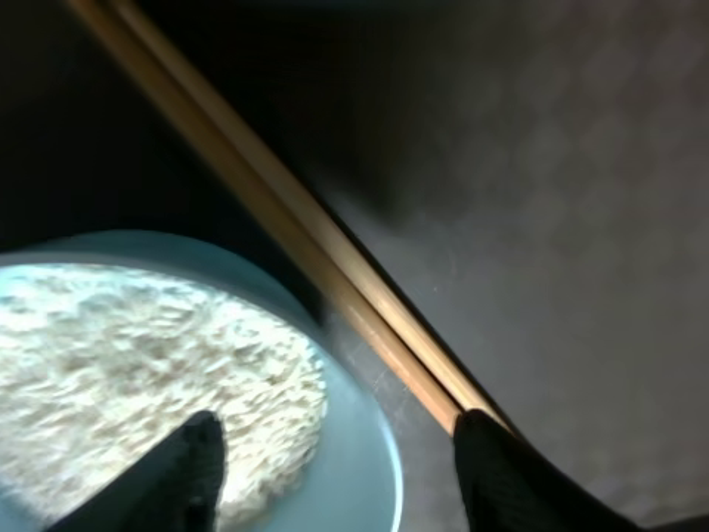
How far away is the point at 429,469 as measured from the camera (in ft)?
0.546

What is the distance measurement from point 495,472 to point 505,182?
8.2 cm

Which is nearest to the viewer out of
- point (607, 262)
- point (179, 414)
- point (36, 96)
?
point (36, 96)

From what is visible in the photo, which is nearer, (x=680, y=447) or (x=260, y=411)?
(x=260, y=411)

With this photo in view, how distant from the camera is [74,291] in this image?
109 millimetres

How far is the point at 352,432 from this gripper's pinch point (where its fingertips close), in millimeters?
31

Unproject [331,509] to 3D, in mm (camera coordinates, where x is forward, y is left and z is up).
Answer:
(126, 6, -64)

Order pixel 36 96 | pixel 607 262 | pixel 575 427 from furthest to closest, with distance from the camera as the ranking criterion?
pixel 575 427 > pixel 607 262 > pixel 36 96

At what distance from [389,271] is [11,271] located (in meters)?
0.092

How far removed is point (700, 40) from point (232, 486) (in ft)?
0.563

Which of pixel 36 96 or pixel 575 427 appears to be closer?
pixel 36 96

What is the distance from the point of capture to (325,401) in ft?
0.427

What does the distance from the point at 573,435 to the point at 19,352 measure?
17.3 cm

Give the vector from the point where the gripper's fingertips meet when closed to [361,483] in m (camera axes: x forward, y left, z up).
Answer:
(0.024, -0.007, -0.020)

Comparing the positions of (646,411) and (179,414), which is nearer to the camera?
(179,414)

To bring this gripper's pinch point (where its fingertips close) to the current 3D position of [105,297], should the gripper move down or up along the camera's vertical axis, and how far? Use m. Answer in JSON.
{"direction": "up", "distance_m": 0.026}

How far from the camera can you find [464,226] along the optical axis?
13.2 centimetres

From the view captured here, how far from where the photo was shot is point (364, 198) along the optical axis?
0.408 ft

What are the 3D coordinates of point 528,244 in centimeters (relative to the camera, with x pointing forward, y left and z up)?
(13.8, -4.9, 0.6)

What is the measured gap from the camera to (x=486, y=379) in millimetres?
155

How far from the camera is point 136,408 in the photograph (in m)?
0.124

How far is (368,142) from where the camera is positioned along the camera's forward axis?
0.390 ft

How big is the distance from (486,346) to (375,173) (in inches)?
2.58

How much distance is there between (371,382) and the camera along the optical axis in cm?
14.7

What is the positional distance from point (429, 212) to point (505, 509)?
0.264 ft

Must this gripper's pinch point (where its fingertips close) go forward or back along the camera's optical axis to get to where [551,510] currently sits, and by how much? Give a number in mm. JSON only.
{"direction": "back", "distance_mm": 35}

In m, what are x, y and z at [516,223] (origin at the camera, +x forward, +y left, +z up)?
(0.135, -0.045, 0.012)
